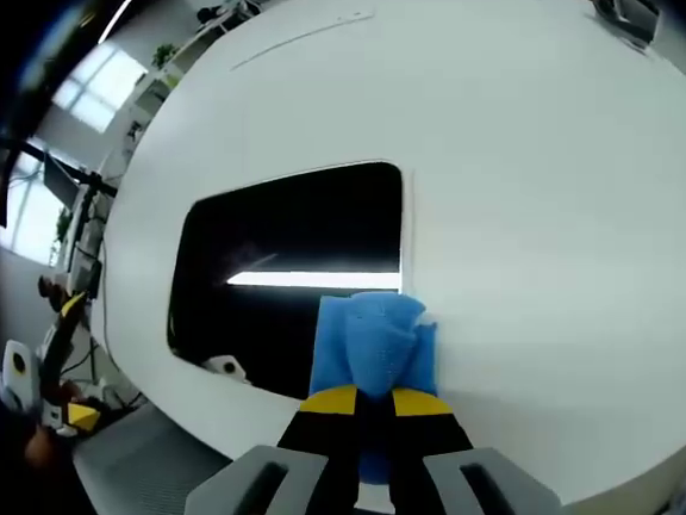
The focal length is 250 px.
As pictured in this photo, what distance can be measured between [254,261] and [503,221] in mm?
171

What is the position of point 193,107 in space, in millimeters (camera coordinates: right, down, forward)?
(-308, -307, 377)

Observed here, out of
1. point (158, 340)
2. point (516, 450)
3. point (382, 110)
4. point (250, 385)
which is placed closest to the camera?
point (516, 450)

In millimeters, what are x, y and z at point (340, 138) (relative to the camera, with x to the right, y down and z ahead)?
(-4, -97, 189)

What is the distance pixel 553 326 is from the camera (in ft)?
0.328

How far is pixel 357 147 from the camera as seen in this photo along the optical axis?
0.179m

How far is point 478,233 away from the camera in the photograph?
0.430ft

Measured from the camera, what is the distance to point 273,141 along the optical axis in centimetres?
22.0

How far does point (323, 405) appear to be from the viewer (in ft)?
0.273

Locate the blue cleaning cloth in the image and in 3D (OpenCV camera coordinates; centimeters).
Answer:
(372, 343), at (1.2, 3.5, 9.8)

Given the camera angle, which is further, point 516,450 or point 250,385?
point 250,385

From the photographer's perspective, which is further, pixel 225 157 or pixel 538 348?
pixel 225 157

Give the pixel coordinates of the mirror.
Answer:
(282, 275)

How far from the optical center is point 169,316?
211 mm

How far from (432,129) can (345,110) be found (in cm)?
8.2

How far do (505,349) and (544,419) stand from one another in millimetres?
55

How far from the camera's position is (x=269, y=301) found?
0.165 meters

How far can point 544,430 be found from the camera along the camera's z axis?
8.2 centimetres

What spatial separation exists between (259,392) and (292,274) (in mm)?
89
